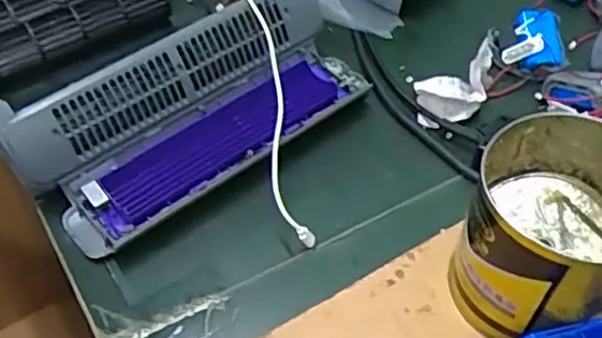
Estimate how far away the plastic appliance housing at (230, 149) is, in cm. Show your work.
Edges: (67, 235), (344, 62)
Real size ≈ 28.7 cm
Size in the image = √((344 − 67)² + (235 − 62)²) = 327 px
Focal length ≈ 670 px
Distance = focal length × real size / size in the image = 670 × 28.7 / 327 = 58.8 cm
